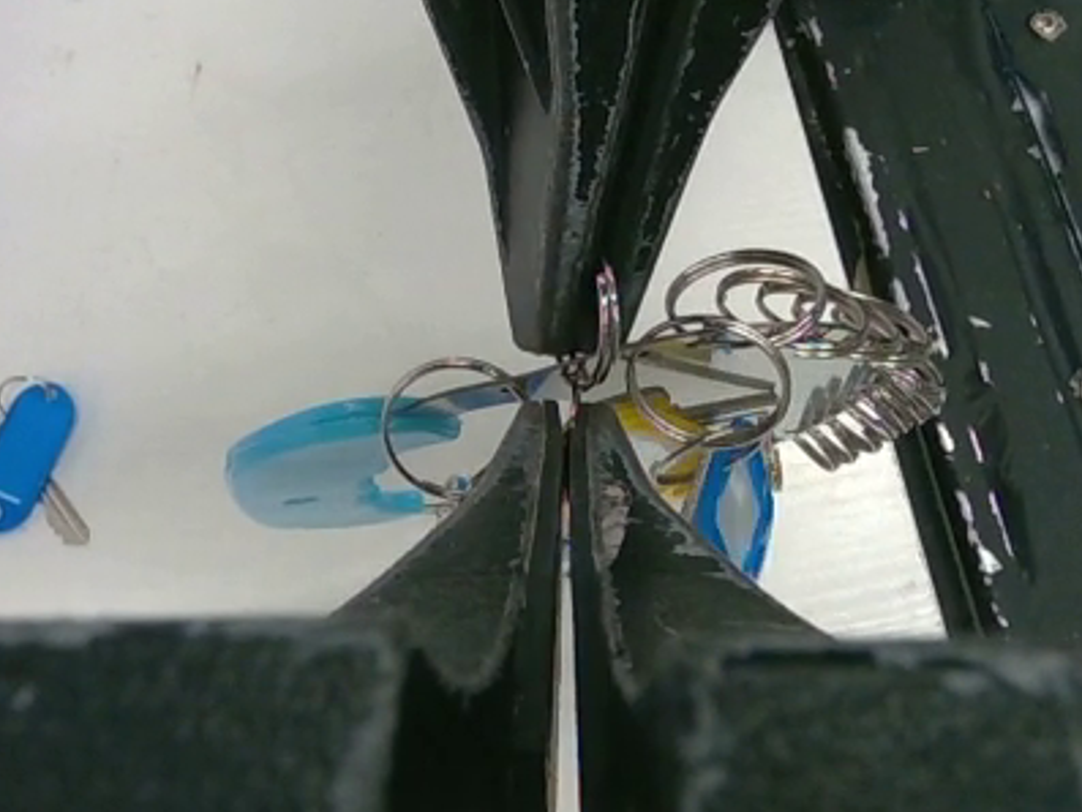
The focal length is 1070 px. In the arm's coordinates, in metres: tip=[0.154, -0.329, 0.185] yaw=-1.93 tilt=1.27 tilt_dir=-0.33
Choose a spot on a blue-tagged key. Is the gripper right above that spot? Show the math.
Blue-tagged key: pixel (25, 445)
Where the gripper would land: (634, 579)
Gap right in the picture ≈ -0.187 m
Gap up in the picture ≈ 0.042 m
Picture right, in the arm's axes = (cos(yaw), sin(yaw)) = (cos(-1.93), sin(-1.93)) = (-0.352, -0.936)
Picture up, in the arm's axes = (-sin(yaw), cos(yaw)) = (0.936, -0.352)
Move = gap right × picture right + gap up × picture up = -0.187 × (-0.352, -0.936) + 0.042 × (0.936, -0.352) = (0.105, 0.160) m
Target = tip + move = (0.154, -0.329) + (0.105, 0.160) = (0.259, -0.169) m
Length of the move = √(0.105² + 0.160²) = 0.191 m
Lined up (within 0.02 m)? 0.191 ≥ 0.02, so no
